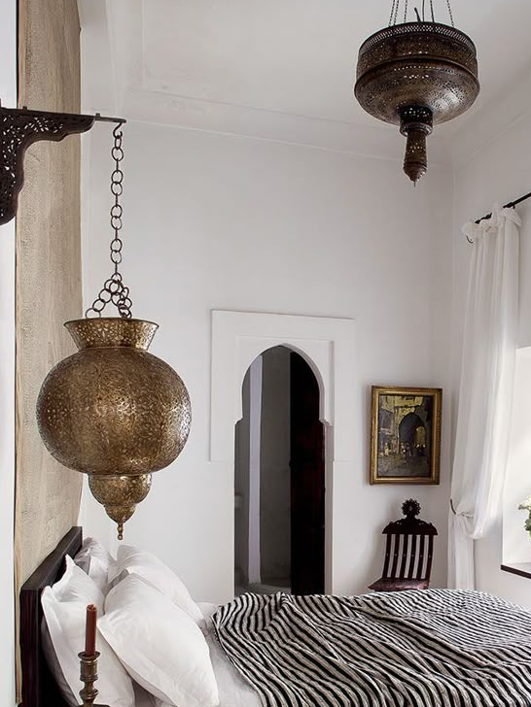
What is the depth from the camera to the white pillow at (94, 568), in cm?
314.3
